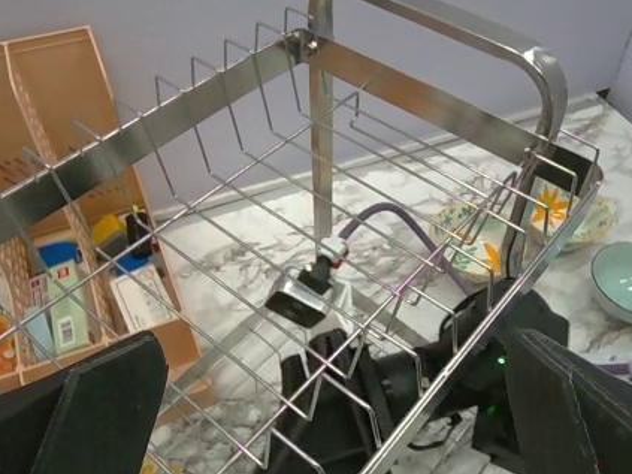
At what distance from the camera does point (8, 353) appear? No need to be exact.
I'd estimate 0.65 metres.

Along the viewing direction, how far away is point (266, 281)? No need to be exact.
Close to 0.75 metres.

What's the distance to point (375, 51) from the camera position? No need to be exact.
Depth: 0.81 metres.

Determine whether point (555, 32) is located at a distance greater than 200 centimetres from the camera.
No.

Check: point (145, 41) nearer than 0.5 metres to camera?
No.

